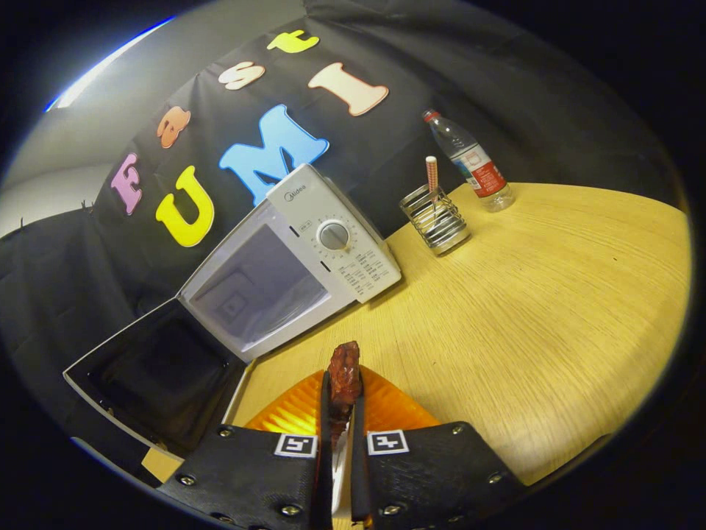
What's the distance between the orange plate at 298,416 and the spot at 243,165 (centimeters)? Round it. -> 87
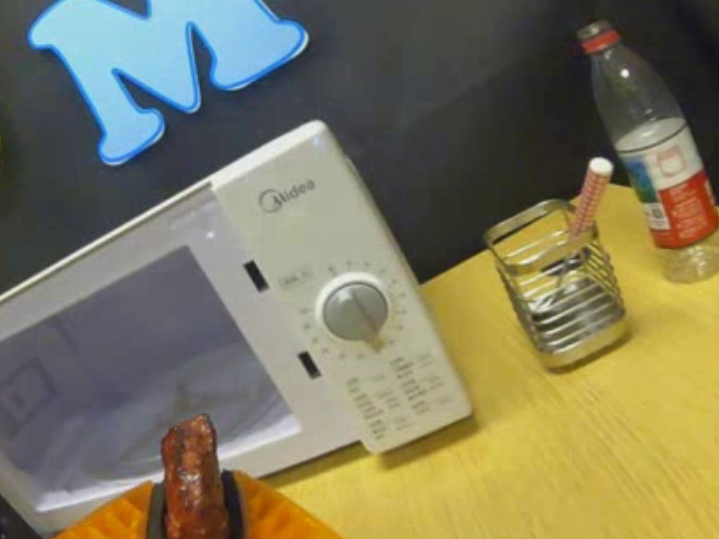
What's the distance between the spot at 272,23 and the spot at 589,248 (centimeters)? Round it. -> 54
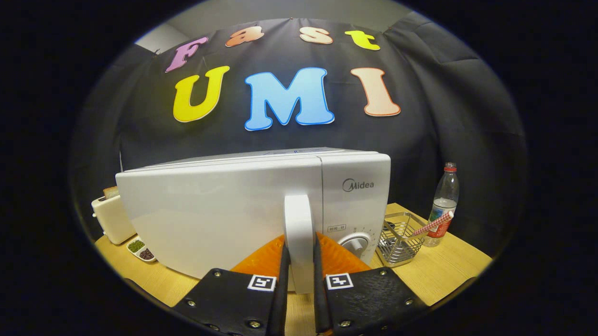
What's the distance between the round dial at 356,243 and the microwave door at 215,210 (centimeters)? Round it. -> 14
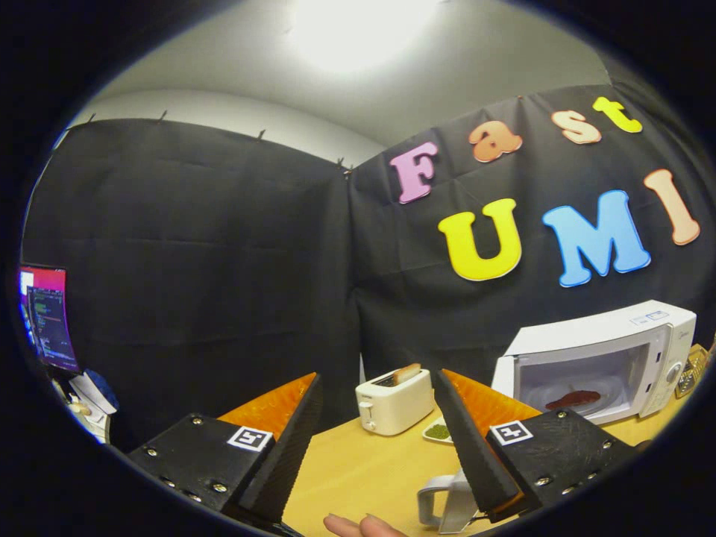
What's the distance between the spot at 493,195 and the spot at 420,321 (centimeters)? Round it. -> 64
